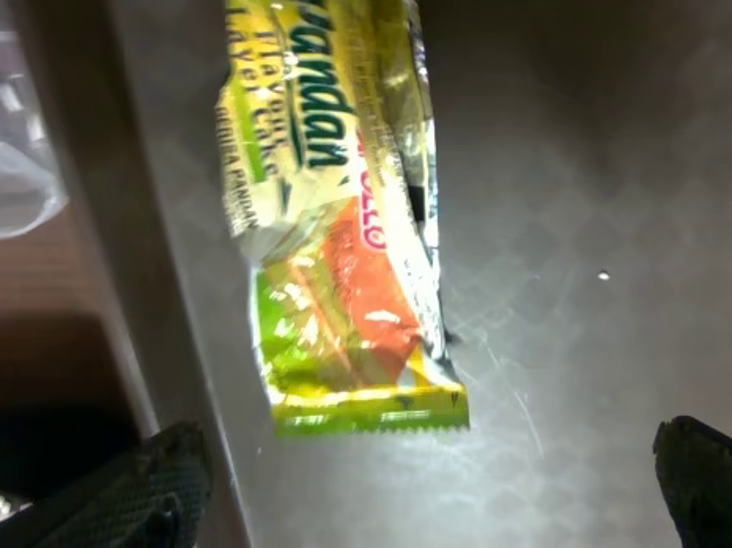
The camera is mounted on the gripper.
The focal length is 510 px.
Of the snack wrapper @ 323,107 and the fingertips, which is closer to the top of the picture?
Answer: the snack wrapper @ 323,107
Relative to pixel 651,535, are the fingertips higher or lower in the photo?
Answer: higher
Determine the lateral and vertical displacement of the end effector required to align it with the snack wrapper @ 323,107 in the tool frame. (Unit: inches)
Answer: left by 1.0 in, up by 2.1 in
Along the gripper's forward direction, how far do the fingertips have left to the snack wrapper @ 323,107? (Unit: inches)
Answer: approx. 2.1 in
